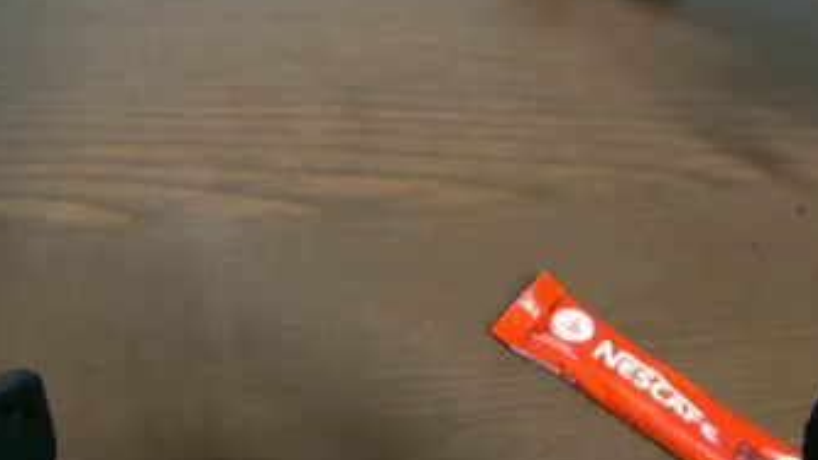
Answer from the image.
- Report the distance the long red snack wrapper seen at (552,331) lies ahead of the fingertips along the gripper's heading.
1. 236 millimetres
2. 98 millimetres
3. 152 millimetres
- 3.
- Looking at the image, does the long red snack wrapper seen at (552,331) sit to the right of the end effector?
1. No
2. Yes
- 2.
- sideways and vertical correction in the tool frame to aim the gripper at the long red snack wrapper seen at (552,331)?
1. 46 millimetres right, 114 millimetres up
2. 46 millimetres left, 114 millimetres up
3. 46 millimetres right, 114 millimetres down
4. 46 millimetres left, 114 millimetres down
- 3.
